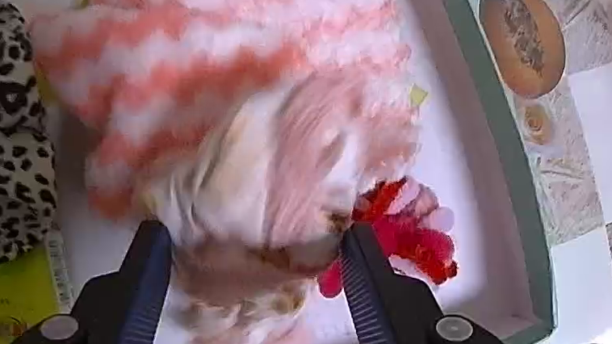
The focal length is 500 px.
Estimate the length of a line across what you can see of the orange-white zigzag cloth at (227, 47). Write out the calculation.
True size ≈ 12.1 cm
Edges: (39, 67), (400, 30)
Apparent size = √((400 - 39)² + (67 - 30)²) = 363 px
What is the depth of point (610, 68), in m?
0.181
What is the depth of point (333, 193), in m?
0.120
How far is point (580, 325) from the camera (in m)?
0.159
